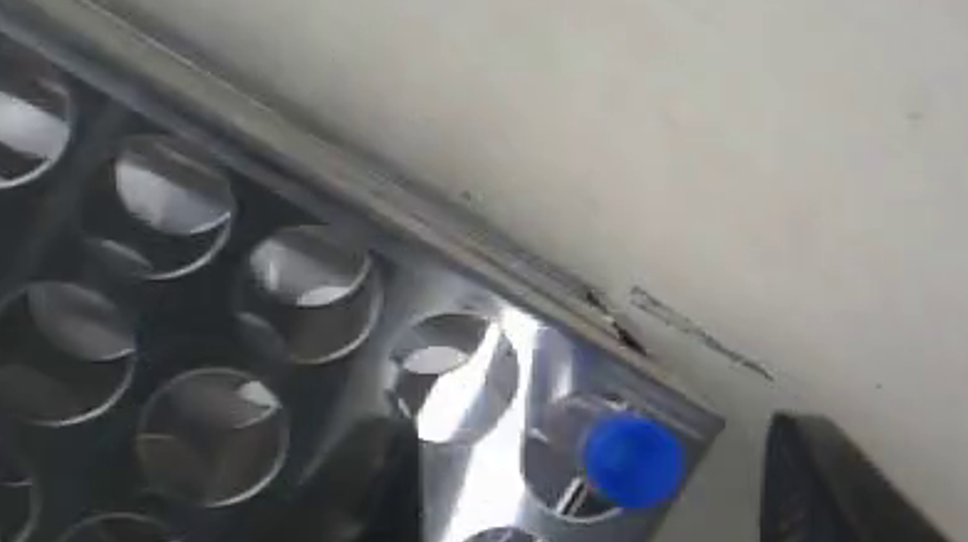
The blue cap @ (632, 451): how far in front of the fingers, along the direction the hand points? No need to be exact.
approx. 4 centimetres

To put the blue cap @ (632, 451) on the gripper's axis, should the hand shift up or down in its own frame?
down

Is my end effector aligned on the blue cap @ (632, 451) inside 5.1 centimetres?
yes

